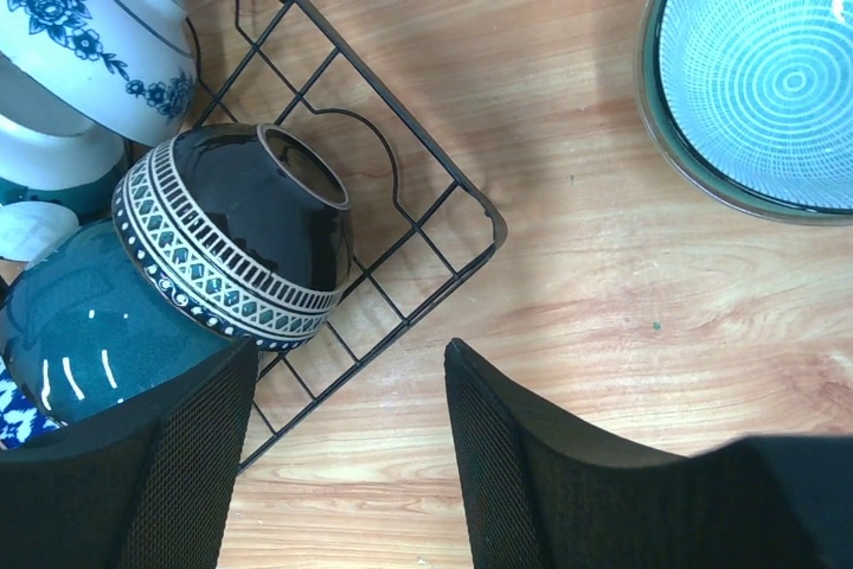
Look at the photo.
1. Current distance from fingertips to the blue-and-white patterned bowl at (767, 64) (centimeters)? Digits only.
19.3
